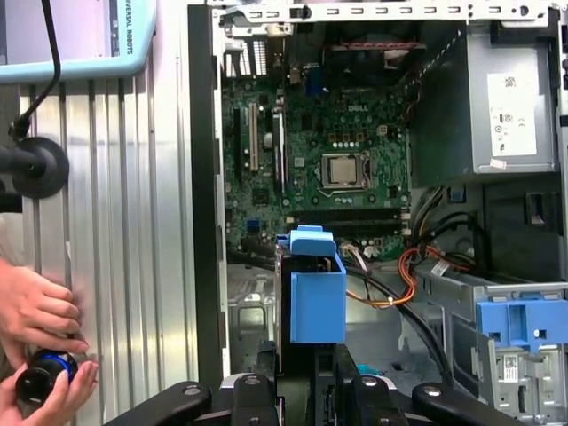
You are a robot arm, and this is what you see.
Input: Pixel column 255, row 144 closer than 70 cm to the lens?
Output: yes
Input: Pixel column 230, row 185 closer than 81 cm to the lens?
Output: yes
Input: Pixel column 145, row 62 closer than 30 cm to the lens?
Output: no
